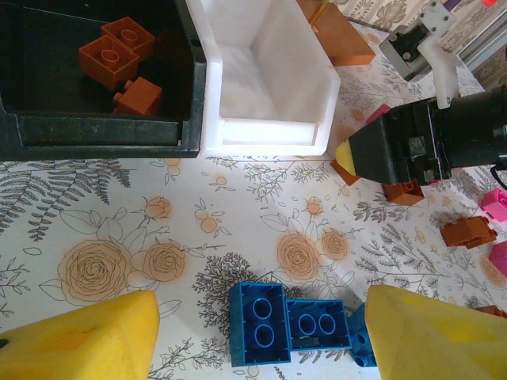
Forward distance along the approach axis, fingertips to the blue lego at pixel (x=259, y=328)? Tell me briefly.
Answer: That'd be 7 centimeters.
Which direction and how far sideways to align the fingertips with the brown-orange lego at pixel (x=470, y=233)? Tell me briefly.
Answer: About 22 centimeters to the right, I think.
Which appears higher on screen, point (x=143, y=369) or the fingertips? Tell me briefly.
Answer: In the image, the fingertips appear higher than point (x=143, y=369).
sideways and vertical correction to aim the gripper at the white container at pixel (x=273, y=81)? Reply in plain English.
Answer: 2 centimeters to the right and 3 centimeters up, then it's aligned.
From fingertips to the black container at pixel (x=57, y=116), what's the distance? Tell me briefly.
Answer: Distance is 16 centimeters.
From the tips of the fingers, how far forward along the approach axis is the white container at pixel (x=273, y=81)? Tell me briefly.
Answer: The white container at pixel (x=273, y=81) is 28 centimeters ahead.
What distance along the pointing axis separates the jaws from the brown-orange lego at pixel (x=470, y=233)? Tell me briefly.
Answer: 20 centimeters more.
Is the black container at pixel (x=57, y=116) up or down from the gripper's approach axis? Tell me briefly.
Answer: Shift up.
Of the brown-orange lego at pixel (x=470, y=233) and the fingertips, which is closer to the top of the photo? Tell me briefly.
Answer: The brown-orange lego at pixel (x=470, y=233) is closer to the top edge than the fingertips.
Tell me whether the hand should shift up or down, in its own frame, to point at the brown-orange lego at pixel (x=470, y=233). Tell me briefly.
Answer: It's down in the gripper's frame.
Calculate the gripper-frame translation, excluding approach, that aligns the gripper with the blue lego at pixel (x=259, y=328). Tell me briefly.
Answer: It needs 0 centimeters to the left and 9 centimeters down.
